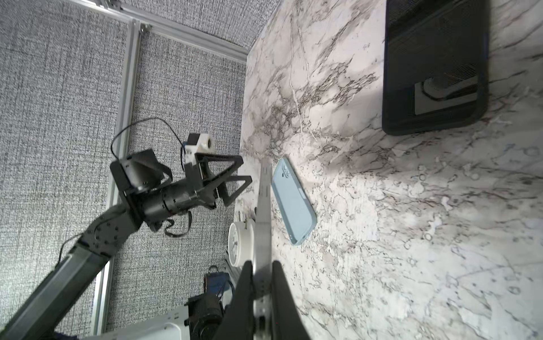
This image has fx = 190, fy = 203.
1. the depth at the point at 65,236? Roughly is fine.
0.56 metres.
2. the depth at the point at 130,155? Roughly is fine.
0.32 metres.
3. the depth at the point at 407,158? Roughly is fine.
0.18 metres.
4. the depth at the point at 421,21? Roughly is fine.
0.17 metres.
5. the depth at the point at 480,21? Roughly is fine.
0.14 metres.
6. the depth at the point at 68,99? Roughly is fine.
0.58 metres.
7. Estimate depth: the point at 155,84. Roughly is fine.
0.68 metres.
